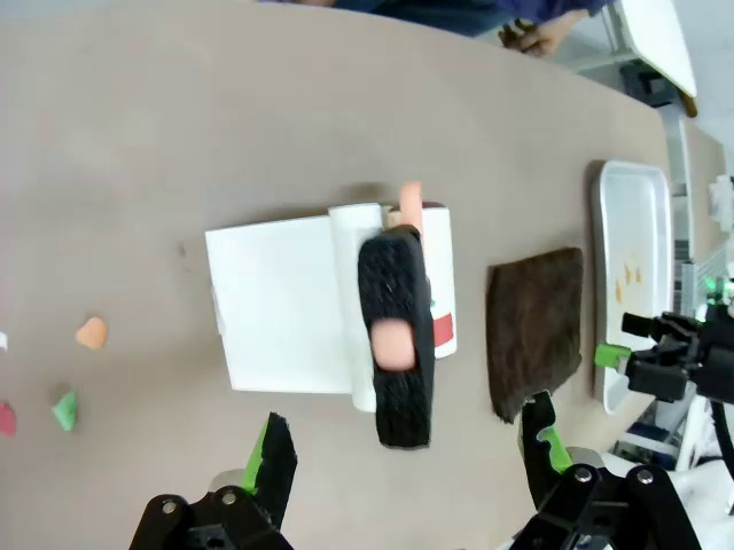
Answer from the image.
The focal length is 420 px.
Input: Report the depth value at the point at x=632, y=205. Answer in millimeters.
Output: 568
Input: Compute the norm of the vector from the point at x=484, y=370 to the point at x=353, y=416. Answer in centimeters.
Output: 14.9
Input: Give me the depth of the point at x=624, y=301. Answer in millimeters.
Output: 566
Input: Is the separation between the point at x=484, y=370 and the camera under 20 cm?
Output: no
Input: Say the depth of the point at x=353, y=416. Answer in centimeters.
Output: 31.3
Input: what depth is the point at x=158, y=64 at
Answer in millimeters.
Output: 215
